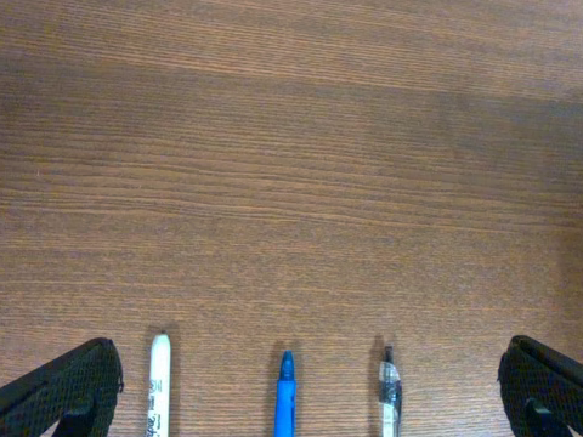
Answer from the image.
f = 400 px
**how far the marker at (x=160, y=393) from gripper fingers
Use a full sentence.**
Measured at the fingertips, my distance to the marker at (x=160, y=393) is 0.172 m.

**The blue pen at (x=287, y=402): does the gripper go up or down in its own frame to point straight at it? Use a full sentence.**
In gripper coordinates, the vertical direction toward the blue pen at (x=287, y=402) is down.

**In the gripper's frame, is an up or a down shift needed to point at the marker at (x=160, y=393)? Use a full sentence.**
To aim directly at the marker at (x=160, y=393), the end effector must shift, in its own frame, down.

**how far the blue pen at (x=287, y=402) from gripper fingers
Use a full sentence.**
Measured at the fingertips, my distance to the blue pen at (x=287, y=402) is 0.153 m.

